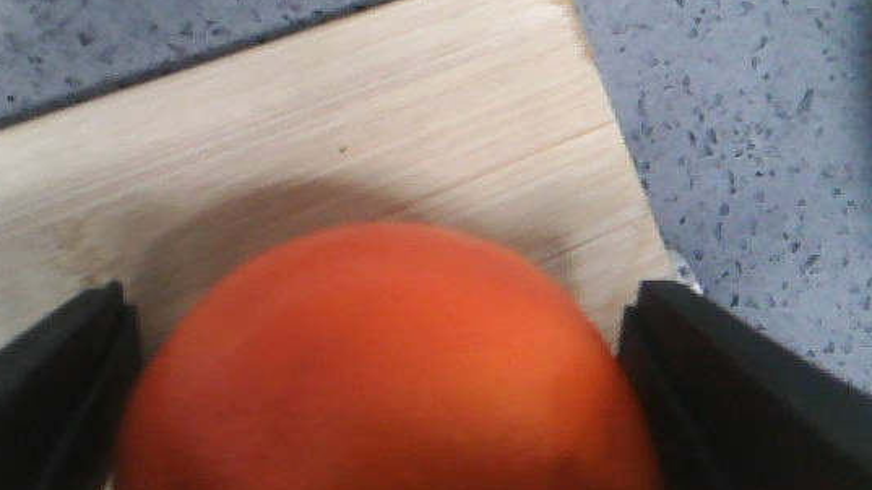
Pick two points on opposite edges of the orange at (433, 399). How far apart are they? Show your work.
Real span ≈ 6.0 cm
Endpoints: (133, 399), (635, 399)
Span in pixels = 635 - 133 = 502 px
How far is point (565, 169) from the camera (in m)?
0.147
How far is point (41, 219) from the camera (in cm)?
12.7
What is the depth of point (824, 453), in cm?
6.9
